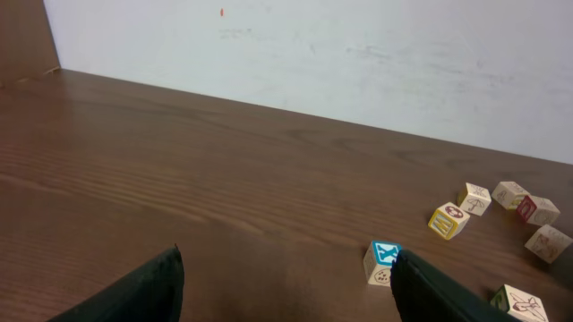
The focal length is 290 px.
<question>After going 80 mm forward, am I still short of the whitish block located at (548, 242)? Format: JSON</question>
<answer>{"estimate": true}</answer>
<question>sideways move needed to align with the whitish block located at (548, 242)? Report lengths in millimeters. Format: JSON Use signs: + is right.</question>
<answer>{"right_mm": 310}</answer>
